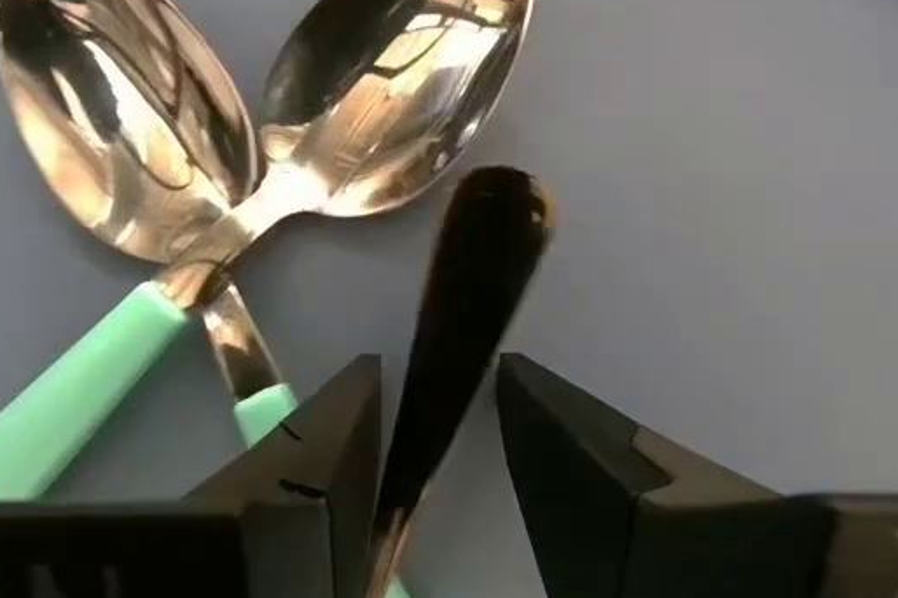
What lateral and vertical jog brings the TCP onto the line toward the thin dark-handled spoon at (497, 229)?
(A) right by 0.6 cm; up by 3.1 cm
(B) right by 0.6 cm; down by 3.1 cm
(A) right by 0.6 cm; up by 3.1 cm
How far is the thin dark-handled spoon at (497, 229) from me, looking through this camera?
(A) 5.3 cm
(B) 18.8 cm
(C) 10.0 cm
(C) 10.0 cm
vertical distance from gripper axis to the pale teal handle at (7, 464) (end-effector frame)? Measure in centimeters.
down by 1.2 cm
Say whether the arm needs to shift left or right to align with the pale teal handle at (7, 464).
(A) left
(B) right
(A) left
